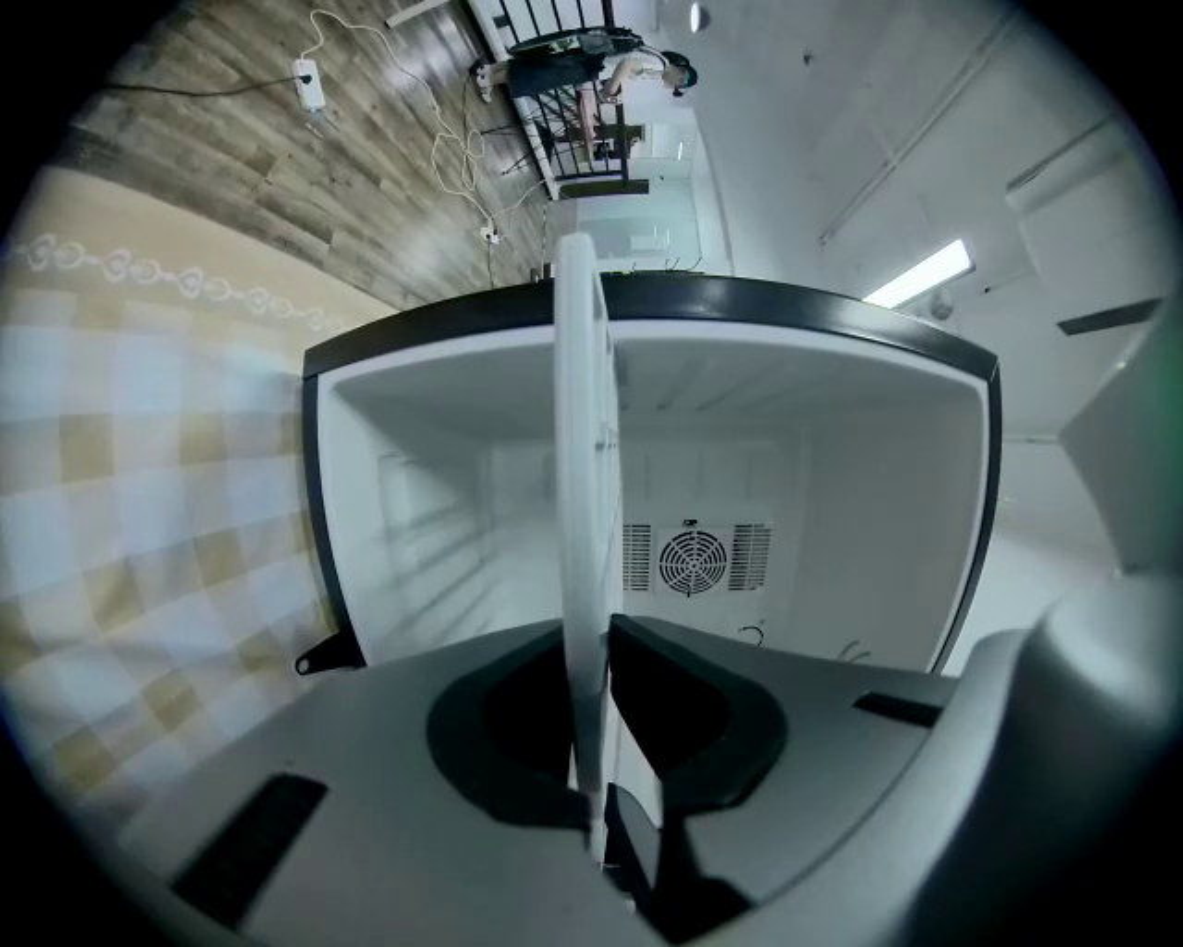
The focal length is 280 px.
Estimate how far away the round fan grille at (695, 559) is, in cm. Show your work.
True size ≈ 6.7 cm
Endpoints: (670, 585), (716, 539)
Size in the image = sqrt((716 - 670)^2 + (585 - 539)^2) = 65 px
Distance from the camera = focal length * true size / size in the image = 280 * 6.7 / 65 = 28.9 cm
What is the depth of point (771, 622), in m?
0.27
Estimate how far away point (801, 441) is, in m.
0.24
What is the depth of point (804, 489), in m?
0.24
